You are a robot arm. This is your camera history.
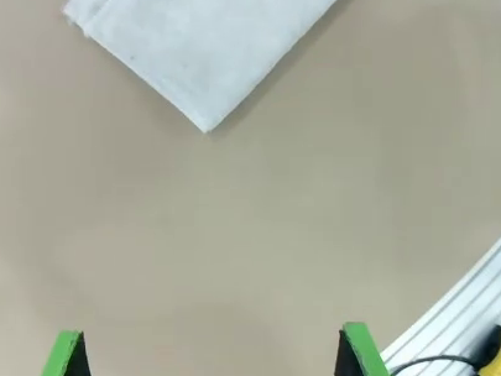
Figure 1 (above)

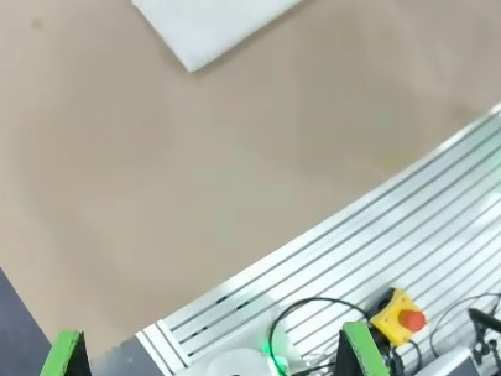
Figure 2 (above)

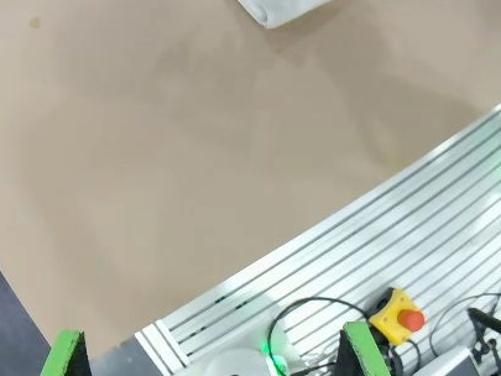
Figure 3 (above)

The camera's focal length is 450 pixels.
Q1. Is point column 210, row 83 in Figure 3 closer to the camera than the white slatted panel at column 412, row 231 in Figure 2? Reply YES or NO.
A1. YES.

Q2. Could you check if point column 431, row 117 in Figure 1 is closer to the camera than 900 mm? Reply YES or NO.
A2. YES.

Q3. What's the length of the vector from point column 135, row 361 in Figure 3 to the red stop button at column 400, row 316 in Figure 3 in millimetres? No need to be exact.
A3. 1147 mm.

